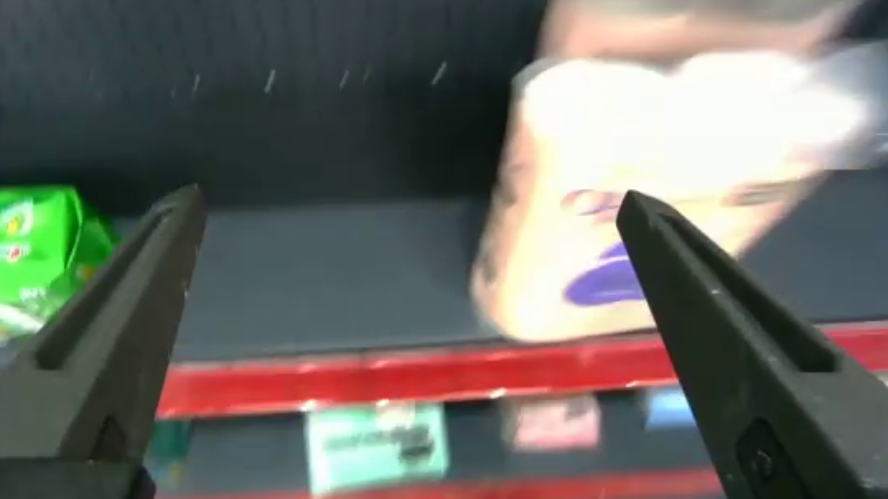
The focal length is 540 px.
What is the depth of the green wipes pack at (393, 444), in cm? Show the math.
Real size: about 16.9 cm
Edge pixels: (308, 454), (446, 439)
Size in the image = sqrt((446 - 308)^2 + (454 - 439)^2) = 139 px
Depth = focal length * real size / size in the image = 540 * 16.9 / 139 = 65.7 cm
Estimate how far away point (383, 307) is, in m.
0.392
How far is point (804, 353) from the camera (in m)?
0.085
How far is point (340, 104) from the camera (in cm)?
51.8
